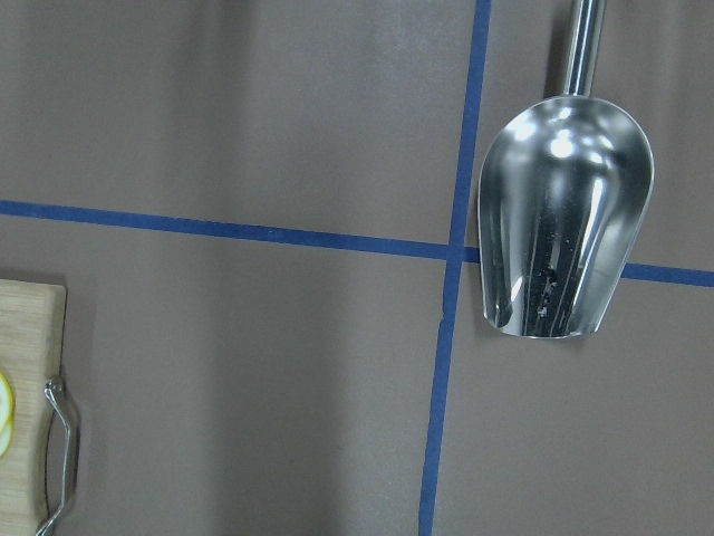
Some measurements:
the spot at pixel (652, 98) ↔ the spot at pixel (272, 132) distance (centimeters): 24.3
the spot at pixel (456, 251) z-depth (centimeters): 33.6
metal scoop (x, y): (563, 212)
